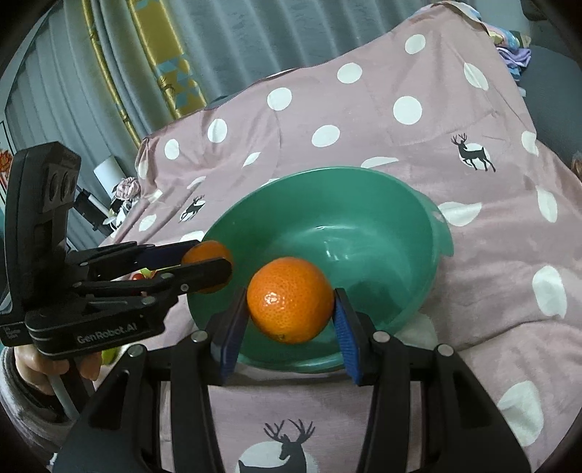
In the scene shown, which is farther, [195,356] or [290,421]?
[290,421]

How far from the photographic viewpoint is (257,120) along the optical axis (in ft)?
1.765

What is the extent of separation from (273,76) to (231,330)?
648mm

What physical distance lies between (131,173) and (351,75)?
1347 mm

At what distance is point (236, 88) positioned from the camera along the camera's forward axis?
0.832m

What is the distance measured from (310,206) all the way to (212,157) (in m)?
0.475

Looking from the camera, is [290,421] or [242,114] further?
[242,114]

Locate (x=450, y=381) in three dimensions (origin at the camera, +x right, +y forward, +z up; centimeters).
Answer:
(5.0, 4.7, -4.6)

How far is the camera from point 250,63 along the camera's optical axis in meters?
0.747

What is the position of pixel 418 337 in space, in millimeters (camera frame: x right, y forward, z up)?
(101, 147, -81)

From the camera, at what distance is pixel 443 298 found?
0.532 feet

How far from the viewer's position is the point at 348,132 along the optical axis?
17.70 inches

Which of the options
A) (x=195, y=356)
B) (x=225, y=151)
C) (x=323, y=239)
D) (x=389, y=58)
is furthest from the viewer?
(x=225, y=151)

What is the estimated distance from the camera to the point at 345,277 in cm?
21.7

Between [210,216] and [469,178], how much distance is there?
0.465 m

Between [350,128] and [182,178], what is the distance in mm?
534

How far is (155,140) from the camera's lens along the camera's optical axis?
0.618 meters

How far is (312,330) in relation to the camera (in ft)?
0.311

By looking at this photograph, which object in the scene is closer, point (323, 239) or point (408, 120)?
point (323, 239)

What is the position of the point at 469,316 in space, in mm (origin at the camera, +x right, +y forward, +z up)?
(154, 140, -68)

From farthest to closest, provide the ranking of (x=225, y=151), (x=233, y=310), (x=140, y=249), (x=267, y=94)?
(x=225, y=151) > (x=267, y=94) > (x=140, y=249) > (x=233, y=310)

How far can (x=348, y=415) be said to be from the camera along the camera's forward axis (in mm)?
116

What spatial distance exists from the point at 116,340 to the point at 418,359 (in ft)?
0.412
